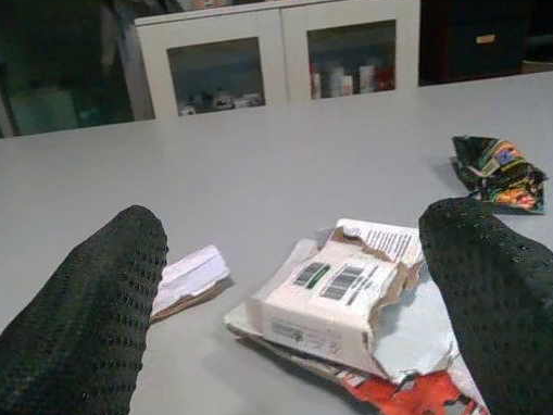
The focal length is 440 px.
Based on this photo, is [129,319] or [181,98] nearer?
[129,319]

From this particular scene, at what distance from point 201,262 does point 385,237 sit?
12.0cm

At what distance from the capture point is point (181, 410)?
204 mm

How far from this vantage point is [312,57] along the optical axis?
3.838ft

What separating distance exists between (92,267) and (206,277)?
8.67 inches

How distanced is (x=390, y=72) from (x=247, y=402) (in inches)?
45.33

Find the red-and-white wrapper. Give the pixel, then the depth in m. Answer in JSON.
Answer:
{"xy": [418, 405], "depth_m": 0.191}

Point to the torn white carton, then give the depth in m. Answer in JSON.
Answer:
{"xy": [326, 286], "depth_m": 0.236}

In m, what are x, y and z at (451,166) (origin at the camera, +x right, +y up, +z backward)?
(0.172, 0.040, -0.436)

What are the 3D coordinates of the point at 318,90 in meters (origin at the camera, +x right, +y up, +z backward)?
(0.116, 0.322, -1.201)

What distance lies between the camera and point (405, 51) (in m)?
1.149

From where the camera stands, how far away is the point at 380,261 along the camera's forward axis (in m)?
0.252

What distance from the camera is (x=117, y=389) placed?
0.072 m

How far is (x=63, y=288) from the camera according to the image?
2.64 inches

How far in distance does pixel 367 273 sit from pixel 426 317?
40 mm

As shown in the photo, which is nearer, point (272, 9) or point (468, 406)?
point (468, 406)

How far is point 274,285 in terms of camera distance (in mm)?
246

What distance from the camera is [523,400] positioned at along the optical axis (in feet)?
0.231

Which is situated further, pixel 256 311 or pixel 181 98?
pixel 181 98
